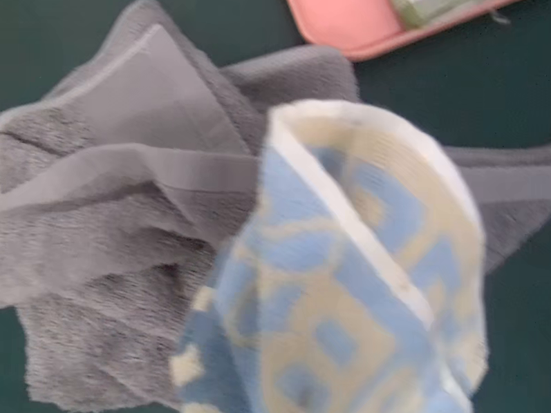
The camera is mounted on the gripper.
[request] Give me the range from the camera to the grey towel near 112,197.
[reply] 9.6 in, roughly.
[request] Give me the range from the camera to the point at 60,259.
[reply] 9.1 in, roughly.
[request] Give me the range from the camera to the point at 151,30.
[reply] 11.7 in, roughly.
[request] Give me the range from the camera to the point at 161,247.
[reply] 9.6 in, roughly.
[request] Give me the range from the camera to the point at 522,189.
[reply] 11.4 in, roughly.
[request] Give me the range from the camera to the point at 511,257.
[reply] 11.7 in, roughly.
